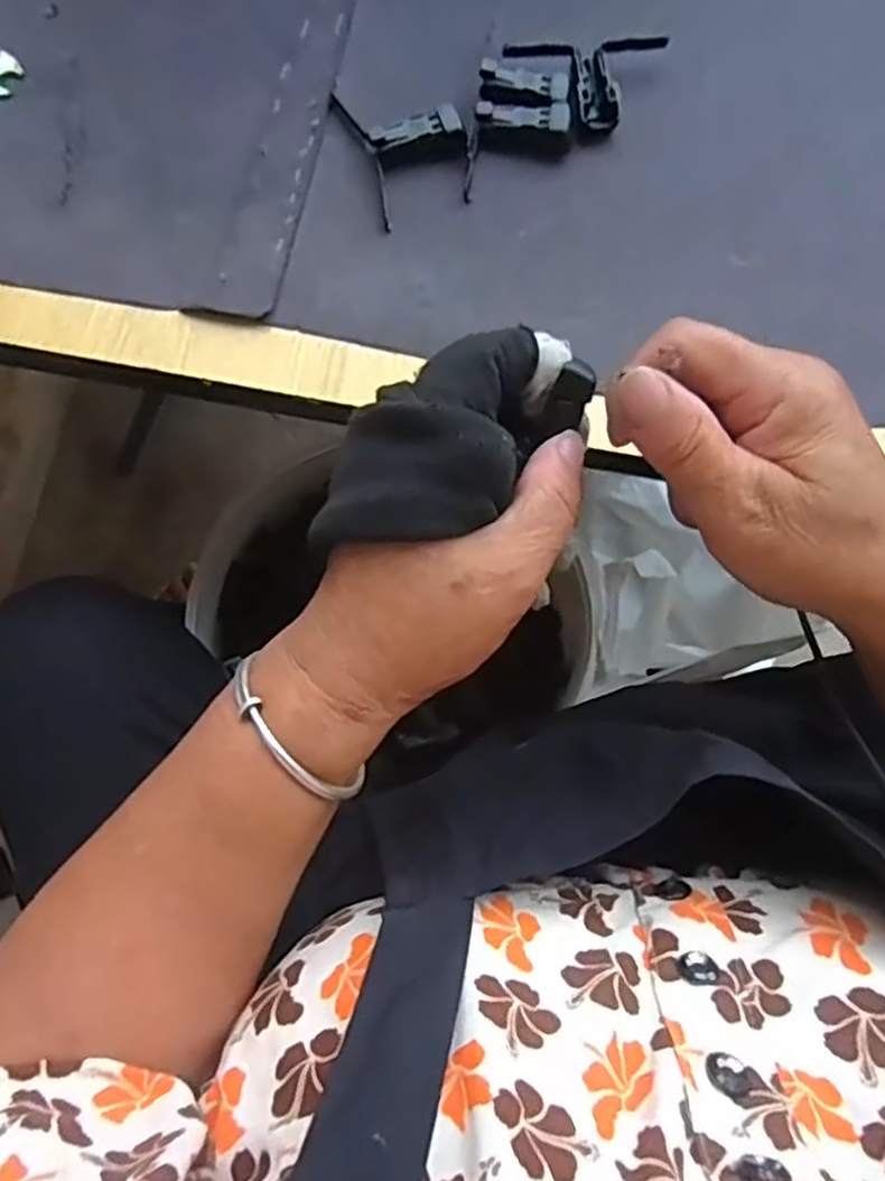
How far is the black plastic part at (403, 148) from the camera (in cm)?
38.1
